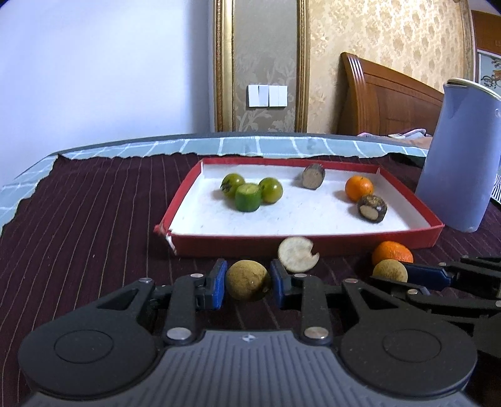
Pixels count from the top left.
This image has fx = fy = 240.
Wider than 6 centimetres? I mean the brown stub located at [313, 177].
no
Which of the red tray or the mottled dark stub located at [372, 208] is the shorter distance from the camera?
The red tray, I think.
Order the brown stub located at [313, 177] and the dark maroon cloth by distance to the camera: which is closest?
The dark maroon cloth is closer.
